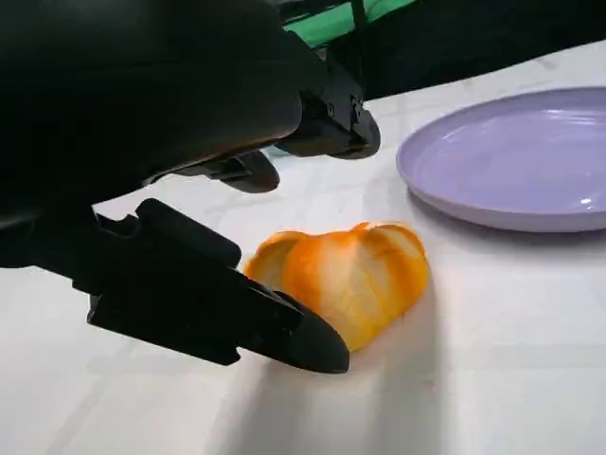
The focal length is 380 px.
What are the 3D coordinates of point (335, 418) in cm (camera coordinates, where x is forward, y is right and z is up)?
(16.3, 1.2, -8.4)

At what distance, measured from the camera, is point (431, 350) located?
178mm

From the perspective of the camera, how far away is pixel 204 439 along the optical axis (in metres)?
0.172

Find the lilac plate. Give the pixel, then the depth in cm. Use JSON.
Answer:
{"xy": [511, 161], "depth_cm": 29.6}

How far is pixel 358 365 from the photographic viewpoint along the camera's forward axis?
0.182m

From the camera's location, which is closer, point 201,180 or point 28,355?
point 28,355

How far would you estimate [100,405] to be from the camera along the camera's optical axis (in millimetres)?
209

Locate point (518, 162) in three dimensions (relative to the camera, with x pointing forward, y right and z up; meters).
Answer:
(0.292, 0.166, 0.052)

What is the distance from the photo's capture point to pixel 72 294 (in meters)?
0.327

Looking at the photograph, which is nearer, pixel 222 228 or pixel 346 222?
pixel 346 222

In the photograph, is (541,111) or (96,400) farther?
(541,111)

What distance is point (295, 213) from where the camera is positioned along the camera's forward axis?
12.97 inches

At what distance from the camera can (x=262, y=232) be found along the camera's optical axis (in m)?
0.319

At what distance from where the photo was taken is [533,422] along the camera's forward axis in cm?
13.8

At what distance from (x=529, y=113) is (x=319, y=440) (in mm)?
321

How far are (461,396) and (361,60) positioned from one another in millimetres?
815

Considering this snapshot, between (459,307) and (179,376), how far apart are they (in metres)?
0.158

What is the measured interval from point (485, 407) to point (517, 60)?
2.495 ft
